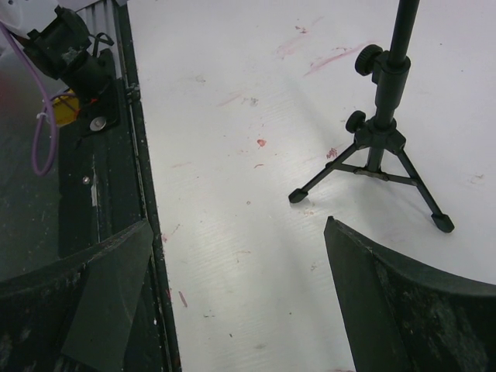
1. How far forward along the tool axis does the stand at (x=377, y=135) sit relative to the gripper's fingertips? Use mm.
120 millimeters.
2. Checking alignment with the stand: does the arm go left or right?
Right.
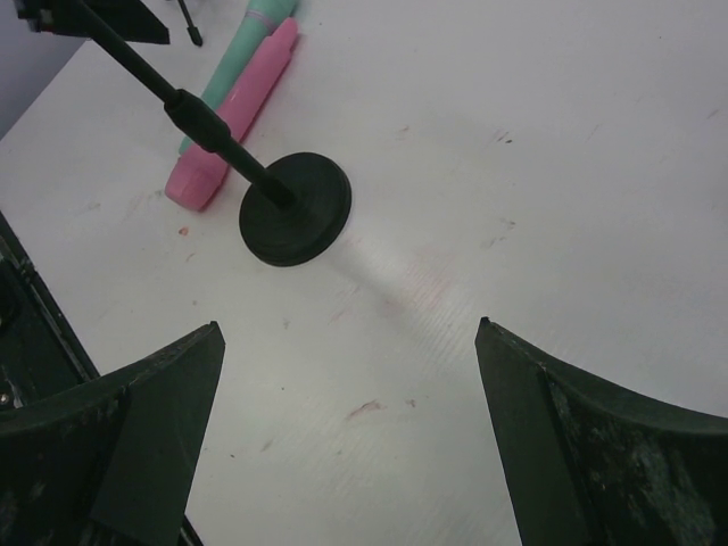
3. How far forward along the tool axis does the pink microphone sit relative to the gripper's fingertips? Use mm.
271 millimeters.
4. Checking alignment with the black round-base stand at (x=289, y=236): does the arm go left or right?
Left.
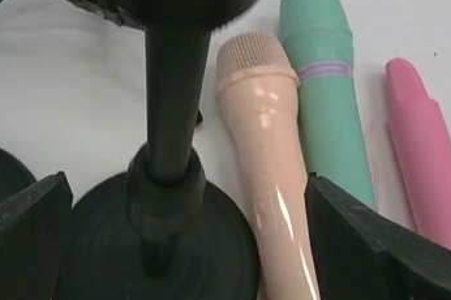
5. How far forward along the tool axis does the teal microphone sit relative to the gripper's fingertips? Use mm.
158 millimeters.
6. Checking alignment with the teal microphone: does the arm go left or right?
Right.
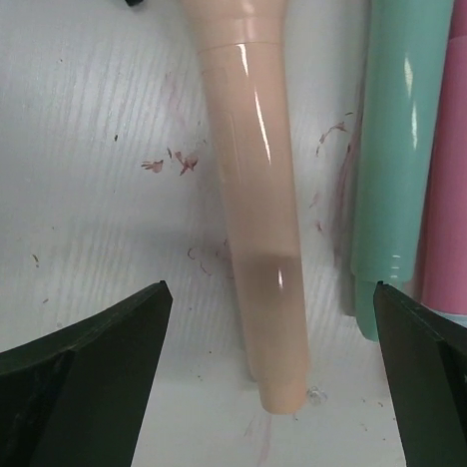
7. How far forward along the tool axis does the slim matte peach stick microphone at (x=239, y=32) sit relative to the gripper's fingertips? Use mm.
74 millimeters.
8. Checking alignment with the slim matte peach stick microphone at (x=239, y=32): does the arm go left or right?
Left.
